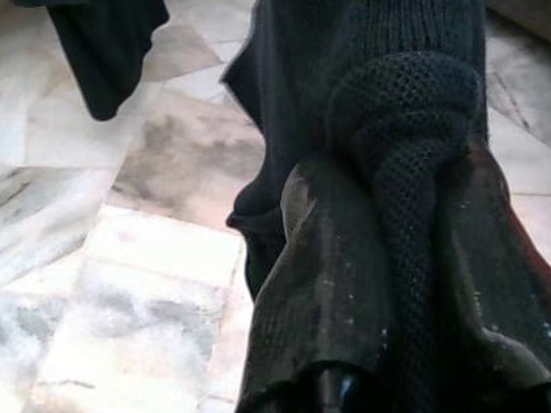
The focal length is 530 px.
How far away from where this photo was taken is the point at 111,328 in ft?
3.01

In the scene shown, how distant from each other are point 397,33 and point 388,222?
0.090 ft

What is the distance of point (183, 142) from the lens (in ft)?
3.93

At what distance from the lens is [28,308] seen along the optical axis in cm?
96.5

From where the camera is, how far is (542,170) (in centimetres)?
102.6

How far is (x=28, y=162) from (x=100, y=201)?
0.24 meters

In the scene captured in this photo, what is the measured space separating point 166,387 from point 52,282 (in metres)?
0.32

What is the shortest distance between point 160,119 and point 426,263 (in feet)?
4.09

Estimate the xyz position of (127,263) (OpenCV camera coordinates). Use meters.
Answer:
(-0.273, 0.105, 1.000)

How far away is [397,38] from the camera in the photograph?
7.3 centimetres

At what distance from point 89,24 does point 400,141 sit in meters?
1.03

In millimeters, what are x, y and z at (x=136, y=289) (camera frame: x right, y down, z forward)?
(-246, 148, 960)

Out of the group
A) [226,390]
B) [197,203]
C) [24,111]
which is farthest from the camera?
[24,111]

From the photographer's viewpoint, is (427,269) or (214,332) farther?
(214,332)

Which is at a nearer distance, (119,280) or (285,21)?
(285,21)

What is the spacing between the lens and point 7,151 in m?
1.25

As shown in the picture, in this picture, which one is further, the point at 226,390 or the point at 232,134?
the point at 232,134

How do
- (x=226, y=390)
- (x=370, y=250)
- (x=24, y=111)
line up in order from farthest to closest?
(x=24, y=111), (x=226, y=390), (x=370, y=250)

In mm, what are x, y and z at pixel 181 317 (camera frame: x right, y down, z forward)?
(-158, 188, 915)

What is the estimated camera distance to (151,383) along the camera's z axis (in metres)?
0.85

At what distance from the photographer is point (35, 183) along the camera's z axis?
1169 mm

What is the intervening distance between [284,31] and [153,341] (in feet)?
2.85

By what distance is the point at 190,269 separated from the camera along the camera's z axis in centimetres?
97.5
